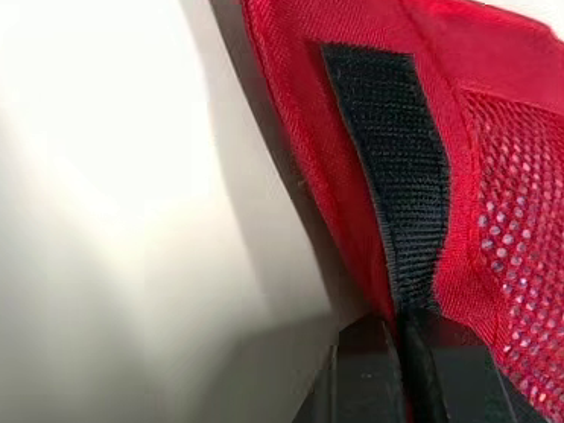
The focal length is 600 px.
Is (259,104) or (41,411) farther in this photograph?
(259,104)

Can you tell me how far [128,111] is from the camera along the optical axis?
9.4 centimetres

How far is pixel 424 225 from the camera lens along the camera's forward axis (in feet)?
0.32

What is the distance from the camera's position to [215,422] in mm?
82

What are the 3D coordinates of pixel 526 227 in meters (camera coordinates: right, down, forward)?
(0.055, 0.003, 0.130)

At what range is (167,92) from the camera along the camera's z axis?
0.10m

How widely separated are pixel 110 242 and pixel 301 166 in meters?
0.03

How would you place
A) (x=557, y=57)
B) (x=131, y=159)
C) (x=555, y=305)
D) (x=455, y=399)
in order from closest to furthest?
(x=455, y=399) → (x=131, y=159) → (x=555, y=305) → (x=557, y=57)

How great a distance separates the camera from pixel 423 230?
97mm

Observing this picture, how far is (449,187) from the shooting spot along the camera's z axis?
0.11 meters

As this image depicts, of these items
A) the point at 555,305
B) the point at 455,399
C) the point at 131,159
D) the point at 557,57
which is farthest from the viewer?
the point at 557,57

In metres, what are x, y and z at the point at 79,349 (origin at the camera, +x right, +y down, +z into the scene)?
(-0.025, 0.017, 0.076)

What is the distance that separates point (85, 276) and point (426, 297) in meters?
0.05

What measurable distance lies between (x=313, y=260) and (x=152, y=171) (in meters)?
0.03

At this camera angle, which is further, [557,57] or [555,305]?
[557,57]

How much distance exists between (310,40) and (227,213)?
0.113 ft

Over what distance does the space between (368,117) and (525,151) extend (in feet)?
0.20

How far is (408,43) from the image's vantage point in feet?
0.43

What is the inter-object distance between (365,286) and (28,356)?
0.164 feet

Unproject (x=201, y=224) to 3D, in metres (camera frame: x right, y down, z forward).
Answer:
(-0.012, 0.002, 0.094)

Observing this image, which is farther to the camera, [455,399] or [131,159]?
[131,159]

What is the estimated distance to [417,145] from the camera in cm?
10.6

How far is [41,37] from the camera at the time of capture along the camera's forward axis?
90 millimetres
